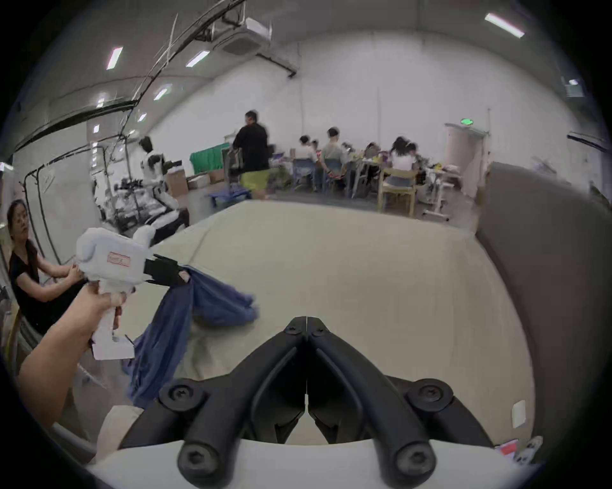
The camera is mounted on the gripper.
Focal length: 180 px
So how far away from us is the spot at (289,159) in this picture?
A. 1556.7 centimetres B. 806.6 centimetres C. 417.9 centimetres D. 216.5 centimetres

C

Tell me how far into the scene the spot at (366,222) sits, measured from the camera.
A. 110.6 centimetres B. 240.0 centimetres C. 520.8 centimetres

A

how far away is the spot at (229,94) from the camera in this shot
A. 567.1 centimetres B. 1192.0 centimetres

A

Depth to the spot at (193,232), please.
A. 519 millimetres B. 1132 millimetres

B

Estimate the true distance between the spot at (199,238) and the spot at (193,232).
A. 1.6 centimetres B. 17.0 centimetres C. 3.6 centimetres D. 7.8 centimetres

B

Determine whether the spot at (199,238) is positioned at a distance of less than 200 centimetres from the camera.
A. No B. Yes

B

